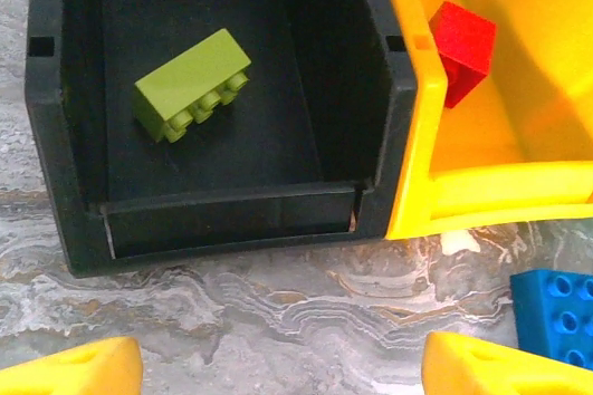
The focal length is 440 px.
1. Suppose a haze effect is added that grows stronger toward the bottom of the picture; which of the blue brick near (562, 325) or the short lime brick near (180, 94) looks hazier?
The blue brick.
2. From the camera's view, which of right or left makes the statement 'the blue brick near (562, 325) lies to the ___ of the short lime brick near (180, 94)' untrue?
Left.
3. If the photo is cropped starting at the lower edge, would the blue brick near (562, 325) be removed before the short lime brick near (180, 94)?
Yes.
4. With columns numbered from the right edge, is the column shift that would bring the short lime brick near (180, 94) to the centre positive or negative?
Negative.
